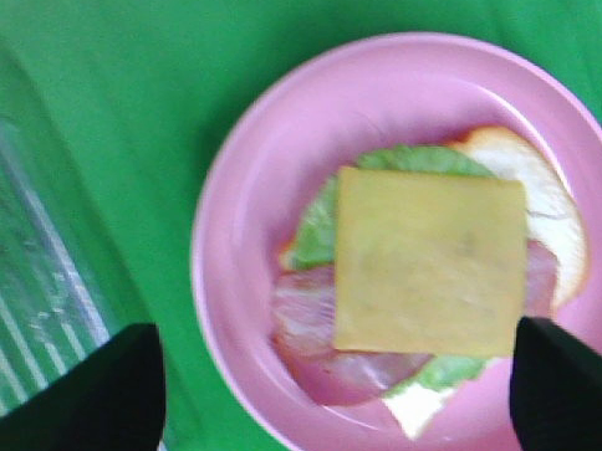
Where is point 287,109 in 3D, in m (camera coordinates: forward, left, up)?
(0.275, 0.006, 0.052)

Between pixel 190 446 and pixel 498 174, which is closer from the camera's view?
pixel 498 174

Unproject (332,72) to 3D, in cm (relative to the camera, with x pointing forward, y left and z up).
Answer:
(26.8, -1.4, 6.7)

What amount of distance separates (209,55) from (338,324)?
0.462ft

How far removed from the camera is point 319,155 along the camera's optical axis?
0.294 metres

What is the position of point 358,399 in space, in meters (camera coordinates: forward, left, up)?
(0.291, -0.027, -0.081)

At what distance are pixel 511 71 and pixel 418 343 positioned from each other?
0.433 feet

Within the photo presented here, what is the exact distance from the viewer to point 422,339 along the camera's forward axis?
0.284 meters

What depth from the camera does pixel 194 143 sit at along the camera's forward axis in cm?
29.7

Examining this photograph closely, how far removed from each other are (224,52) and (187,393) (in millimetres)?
168

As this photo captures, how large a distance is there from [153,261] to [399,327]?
0.401ft

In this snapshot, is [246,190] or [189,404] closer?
[246,190]

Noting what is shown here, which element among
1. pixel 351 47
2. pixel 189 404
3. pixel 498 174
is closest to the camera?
pixel 351 47

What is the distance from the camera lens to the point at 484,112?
292 mm

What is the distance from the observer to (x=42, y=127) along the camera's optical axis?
29.3 cm

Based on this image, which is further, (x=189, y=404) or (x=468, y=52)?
(x=189, y=404)

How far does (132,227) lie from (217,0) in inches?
4.55

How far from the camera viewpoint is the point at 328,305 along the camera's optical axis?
0.282 metres

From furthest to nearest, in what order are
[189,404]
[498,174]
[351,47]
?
[189,404] → [498,174] → [351,47]

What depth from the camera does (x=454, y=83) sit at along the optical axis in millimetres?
287

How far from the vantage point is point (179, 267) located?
0.305 metres

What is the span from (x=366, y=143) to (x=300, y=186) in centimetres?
3.8

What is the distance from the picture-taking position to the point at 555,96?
275 millimetres
